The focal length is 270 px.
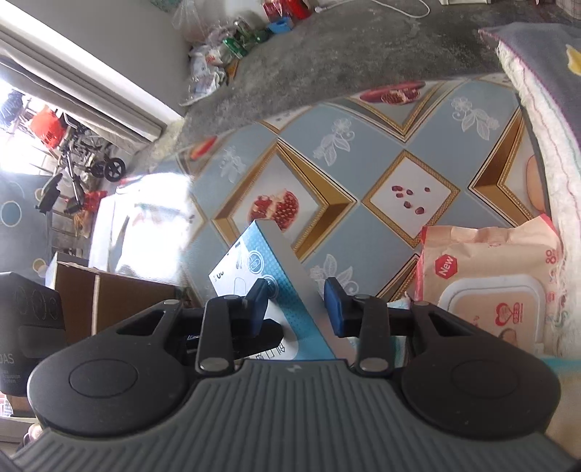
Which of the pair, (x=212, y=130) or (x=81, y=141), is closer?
(x=212, y=130)

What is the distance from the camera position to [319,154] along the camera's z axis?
0.291 metres

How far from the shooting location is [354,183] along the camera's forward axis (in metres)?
0.261

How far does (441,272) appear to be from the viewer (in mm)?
165

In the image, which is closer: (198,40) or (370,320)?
(370,320)

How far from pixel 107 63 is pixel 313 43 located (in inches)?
43.44

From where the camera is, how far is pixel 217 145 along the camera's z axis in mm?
396

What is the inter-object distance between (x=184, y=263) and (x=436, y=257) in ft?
1.031

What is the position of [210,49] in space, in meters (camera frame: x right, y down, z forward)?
(-0.517, -1.076, 1.361)

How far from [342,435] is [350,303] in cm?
6.3

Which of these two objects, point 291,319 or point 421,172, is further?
point 421,172

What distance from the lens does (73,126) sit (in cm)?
136.6

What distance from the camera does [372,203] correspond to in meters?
0.247

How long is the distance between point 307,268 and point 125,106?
5.622 ft

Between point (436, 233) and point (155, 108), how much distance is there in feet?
5.694

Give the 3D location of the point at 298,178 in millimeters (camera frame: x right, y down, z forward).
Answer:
(3, -52, 296)

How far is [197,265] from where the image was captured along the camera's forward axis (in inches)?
13.39

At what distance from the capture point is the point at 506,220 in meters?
0.180

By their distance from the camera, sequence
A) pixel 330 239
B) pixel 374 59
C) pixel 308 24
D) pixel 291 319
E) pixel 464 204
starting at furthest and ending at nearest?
pixel 308 24 > pixel 374 59 > pixel 330 239 > pixel 464 204 > pixel 291 319

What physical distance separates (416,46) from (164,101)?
1.387 m

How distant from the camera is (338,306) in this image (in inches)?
3.92

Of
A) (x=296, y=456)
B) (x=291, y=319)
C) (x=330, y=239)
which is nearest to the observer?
(x=296, y=456)

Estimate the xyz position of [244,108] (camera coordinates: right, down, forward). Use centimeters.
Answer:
(-24.6, -56.5, 121.9)
